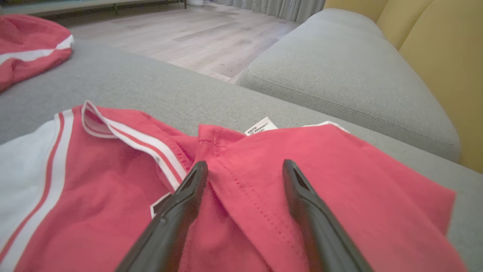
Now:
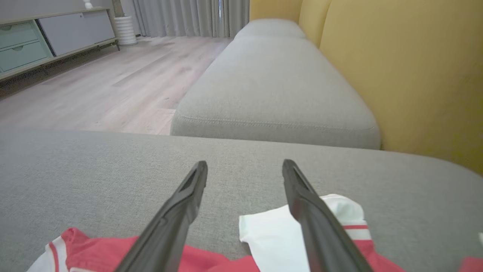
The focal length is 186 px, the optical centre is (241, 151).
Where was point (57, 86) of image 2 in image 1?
[123, 27]
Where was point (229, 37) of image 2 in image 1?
[295, 21]
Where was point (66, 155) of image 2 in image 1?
[151, 72]
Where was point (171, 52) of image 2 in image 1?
[234, 22]
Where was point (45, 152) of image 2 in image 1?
[130, 64]
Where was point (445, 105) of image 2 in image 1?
out of view
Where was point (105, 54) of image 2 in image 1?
[172, 9]
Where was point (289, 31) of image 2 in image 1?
[368, 28]
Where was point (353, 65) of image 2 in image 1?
[441, 77]
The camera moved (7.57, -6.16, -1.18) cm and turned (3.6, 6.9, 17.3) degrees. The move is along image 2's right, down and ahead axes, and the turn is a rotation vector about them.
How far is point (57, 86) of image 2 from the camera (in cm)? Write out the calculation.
Same point in image 1: (123, 27)
Lens distortion: too large to triangulate
Depth: about 151.1 cm
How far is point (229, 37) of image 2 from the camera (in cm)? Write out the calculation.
Same point in image 1: (295, 21)
Lens distortion: small
With the camera's turn undone = (295, 21) rotated by (-3.6, -6.9, -17.3) degrees = (233, 33)
Disparity in x = 233 - 229 = 4 px, too small to triangulate
Depth: about 308.4 cm
